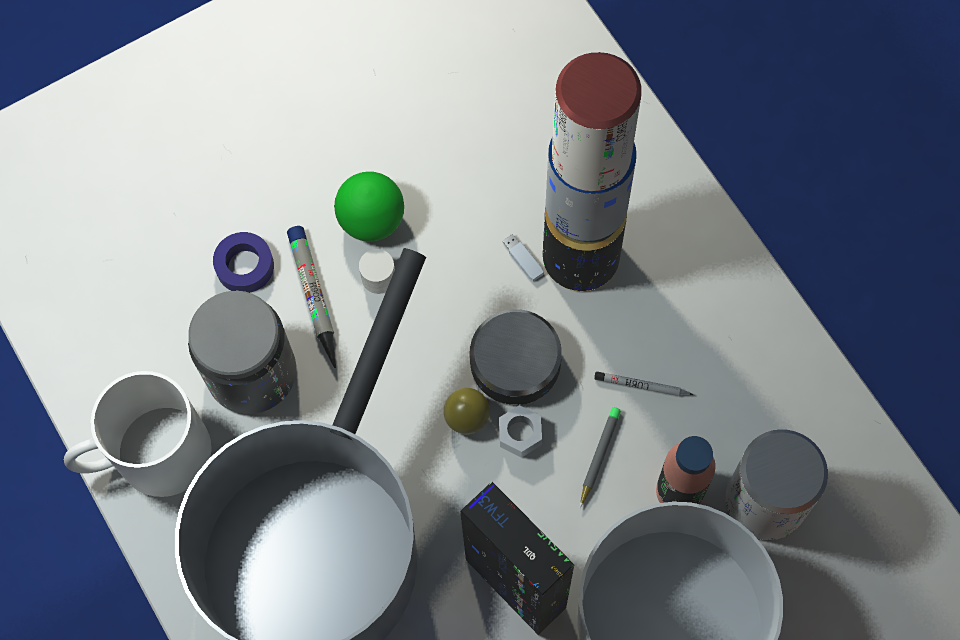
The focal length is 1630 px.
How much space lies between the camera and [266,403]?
1499mm

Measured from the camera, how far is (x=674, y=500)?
144.4cm

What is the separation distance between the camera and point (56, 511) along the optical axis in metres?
2.399

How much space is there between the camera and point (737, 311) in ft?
5.083

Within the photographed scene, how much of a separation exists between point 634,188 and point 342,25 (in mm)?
344

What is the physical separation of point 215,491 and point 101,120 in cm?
42.3

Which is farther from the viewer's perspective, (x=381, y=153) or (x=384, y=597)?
(x=381, y=153)

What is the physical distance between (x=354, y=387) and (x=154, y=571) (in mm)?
261

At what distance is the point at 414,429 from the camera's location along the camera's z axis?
1.514 meters

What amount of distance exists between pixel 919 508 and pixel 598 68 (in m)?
0.528

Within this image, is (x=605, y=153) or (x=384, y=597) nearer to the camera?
(x=605, y=153)

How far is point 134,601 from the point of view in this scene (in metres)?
2.352

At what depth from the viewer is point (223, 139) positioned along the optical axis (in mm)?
1620

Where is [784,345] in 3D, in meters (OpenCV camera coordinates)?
(0.287, 0.024, 1.537)

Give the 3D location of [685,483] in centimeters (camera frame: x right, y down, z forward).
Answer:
(17.5, 13.9, 139.3)

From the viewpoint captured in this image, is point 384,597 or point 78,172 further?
point 78,172

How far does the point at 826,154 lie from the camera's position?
2.579 meters

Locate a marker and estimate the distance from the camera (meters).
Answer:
(312, 289), 1.546 meters

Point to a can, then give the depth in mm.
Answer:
[776,483], 1378 mm
